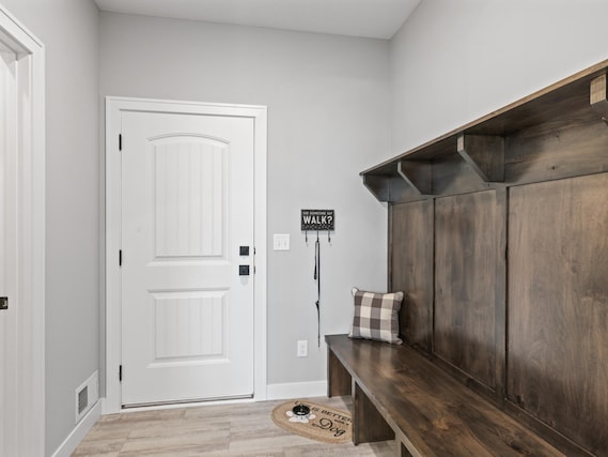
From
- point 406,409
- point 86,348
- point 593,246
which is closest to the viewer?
point 593,246

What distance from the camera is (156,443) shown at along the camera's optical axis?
214cm

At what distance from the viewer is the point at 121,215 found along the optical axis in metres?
2.51

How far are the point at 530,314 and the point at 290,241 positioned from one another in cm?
163

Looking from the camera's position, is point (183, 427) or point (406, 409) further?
point (183, 427)

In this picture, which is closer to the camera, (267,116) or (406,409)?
(406,409)

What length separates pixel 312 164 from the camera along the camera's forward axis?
2.78 metres

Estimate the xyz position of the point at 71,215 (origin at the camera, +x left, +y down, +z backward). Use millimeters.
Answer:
(1334, -73, -2072)

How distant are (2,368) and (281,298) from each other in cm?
163

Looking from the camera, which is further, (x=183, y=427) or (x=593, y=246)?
(x=183, y=427)

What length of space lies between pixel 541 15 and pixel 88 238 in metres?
2.63

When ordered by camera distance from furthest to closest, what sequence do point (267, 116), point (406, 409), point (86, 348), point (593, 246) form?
point (267, 116)
point (86, 348)
point (406, 409)
point (593, 246)

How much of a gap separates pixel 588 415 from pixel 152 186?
8.48 ft

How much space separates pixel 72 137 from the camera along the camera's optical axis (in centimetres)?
210

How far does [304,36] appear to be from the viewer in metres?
2.75

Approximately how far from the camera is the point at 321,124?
280 centimetres

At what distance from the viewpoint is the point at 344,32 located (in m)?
2.77

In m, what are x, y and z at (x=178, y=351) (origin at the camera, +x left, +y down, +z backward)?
(0.89, 0.88, -2.60)

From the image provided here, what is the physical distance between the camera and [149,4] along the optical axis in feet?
7.87

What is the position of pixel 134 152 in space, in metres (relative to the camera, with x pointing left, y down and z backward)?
(1.19, -0.53, -2.53)

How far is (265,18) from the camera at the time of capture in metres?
2.58

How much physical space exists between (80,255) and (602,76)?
253 cm

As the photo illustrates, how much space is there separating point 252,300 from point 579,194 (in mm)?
2043
